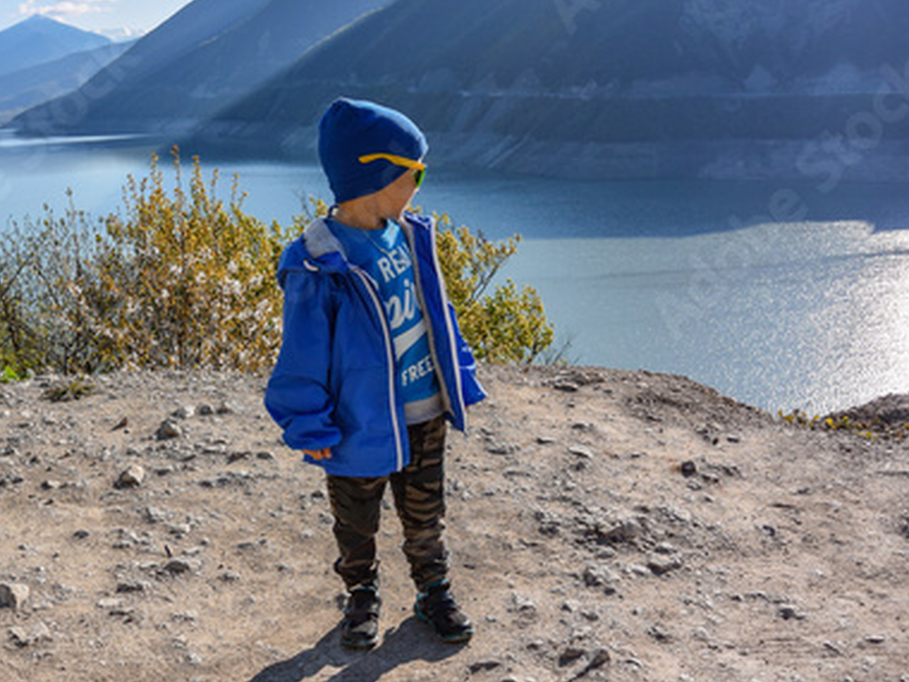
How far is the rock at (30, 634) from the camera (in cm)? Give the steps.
Edges: (8, 637), (50, 631)
Physical span ~ 14.2 cm
Apparent span = sqrt((50 - 8)**2 + (637 - 631)**2) = 42 px
Focal length ~ 820 px
Distance from the camera = focal length * physical span / apparent span = 820 * 14.2 / 42 = 277.2 cm
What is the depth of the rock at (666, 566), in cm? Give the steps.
Edges: (646, 564), (681, 566)
Physical span ~ 14.7 cm
Apparent span = sqrt((681 - 646)**2 + (566 - 564)**2) = 35 px
Distance from the camera = focal length * physical span / apparent span = 820 * 14.7 / 35 = 344.4 cm
